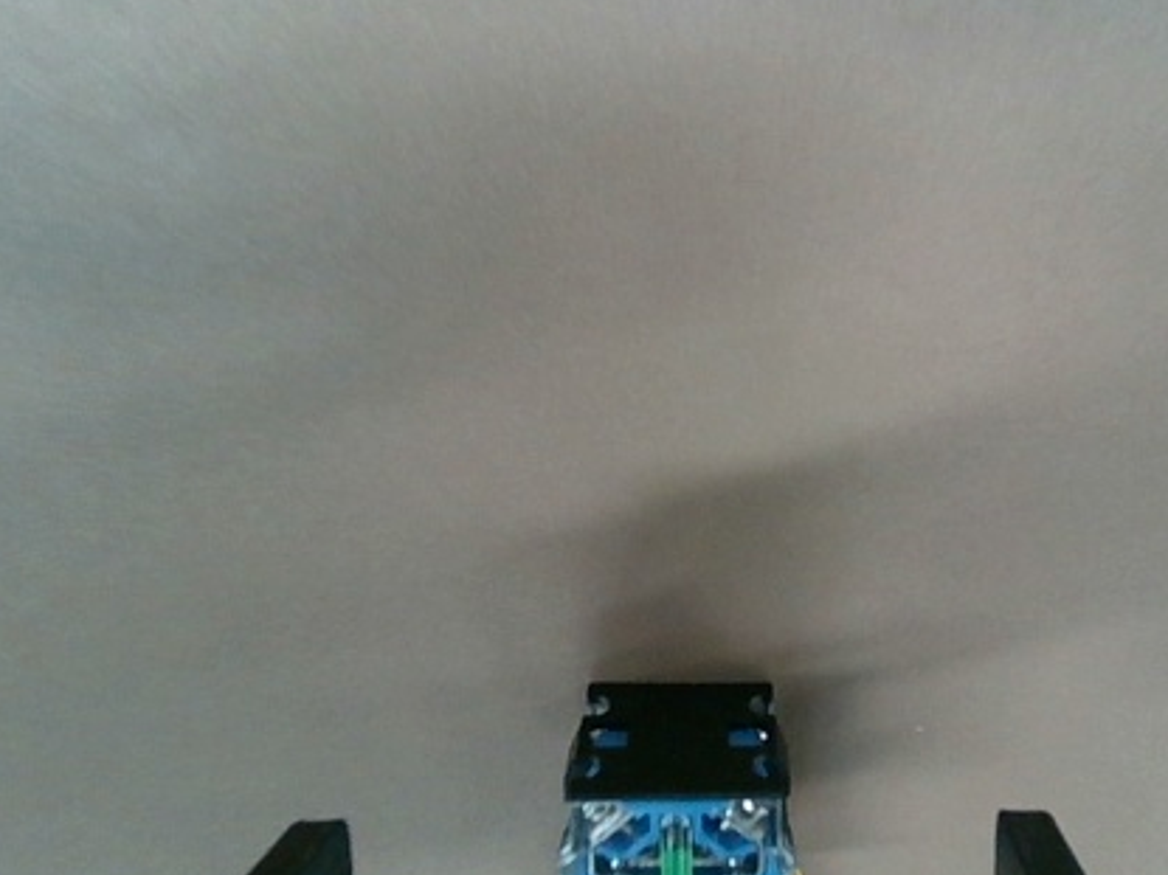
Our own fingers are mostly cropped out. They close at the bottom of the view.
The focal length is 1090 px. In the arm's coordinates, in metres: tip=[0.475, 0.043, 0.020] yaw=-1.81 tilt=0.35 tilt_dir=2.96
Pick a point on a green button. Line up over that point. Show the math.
Green button: pixel (676, 867)
Going straight down, the gripper lands at: (681, 816)
Error right in the picture ≈ -0.001 m
Error up in the picture ≈ -0.009 m
Picture right, in the arm's axes = (cos(yaw), sin(yaw)) = (cos(-1.81), sin(-1.81)) = (-0.237, -0.972)
Picture up, in the arm's axes = (-sin(yaw), cos(yaw)) = (0.972, -0.237)
Move = error right × picture right + error up × picture up = -0.001 × (-0.237, -0.972) + (-0.009) × (0.972, -0.237) = (-0.009, 0.003) m
Target = tip + move = (0.475, 0.043) + (-0.009, 0.003) = (0.466, 0.046) m
Distance to move = √((-0.009)² + 0.003²) = 0.009 m
Already lined up (within 0.02 m)? 0.009 < 0.02, so yes
